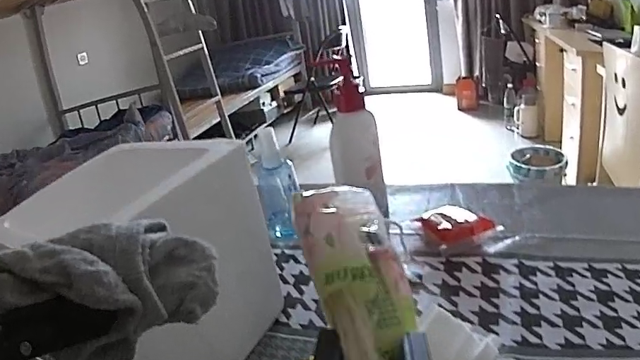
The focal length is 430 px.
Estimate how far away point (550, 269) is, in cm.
39.0
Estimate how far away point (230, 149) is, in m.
0.298
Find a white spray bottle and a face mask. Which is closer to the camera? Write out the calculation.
White spray bottle: at (356, 147), depth ≈ 39.2 cm
Face mask: at (468, 351), depth ≈ 27.0 cm
Compare the depths: 27.0 < 39.2
Closer to the camera: face mask
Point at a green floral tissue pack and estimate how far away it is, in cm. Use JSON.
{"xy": [364, 308], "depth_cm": 11.2}
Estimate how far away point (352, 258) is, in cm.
11.8
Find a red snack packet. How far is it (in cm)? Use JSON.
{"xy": [454, 223], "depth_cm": 43.3}
